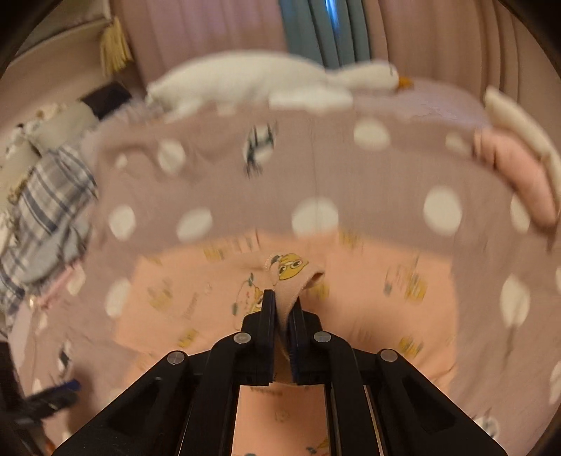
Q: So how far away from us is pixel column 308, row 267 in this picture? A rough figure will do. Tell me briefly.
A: 12cm.
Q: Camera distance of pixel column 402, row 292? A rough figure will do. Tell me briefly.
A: Estimated at 21cm.
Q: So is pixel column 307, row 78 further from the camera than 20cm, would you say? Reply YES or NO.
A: YES.
